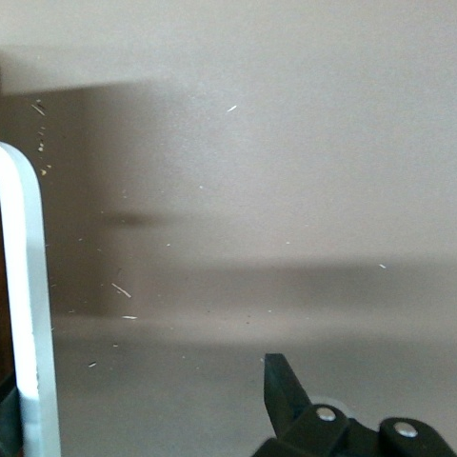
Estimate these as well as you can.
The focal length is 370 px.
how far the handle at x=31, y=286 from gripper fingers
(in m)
0.076

